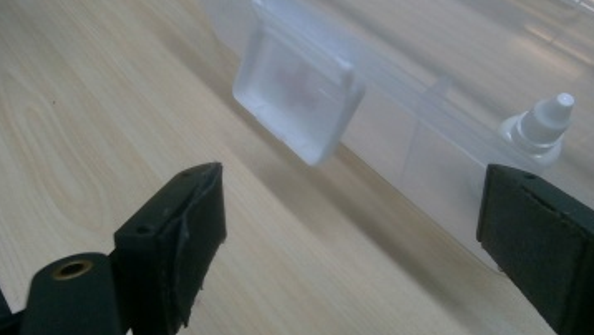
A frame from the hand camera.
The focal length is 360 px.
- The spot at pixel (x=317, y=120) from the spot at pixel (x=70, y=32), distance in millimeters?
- 269 mm
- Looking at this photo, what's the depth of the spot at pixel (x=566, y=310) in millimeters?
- 68 mm
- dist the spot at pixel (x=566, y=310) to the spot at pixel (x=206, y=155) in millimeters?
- 216 mm
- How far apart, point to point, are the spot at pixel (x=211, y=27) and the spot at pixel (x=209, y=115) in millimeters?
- 85 mm
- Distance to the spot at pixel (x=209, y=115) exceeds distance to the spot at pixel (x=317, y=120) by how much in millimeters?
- 91 mm
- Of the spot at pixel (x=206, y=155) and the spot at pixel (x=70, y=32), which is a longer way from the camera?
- the spot at pixel (x=70, y=32)
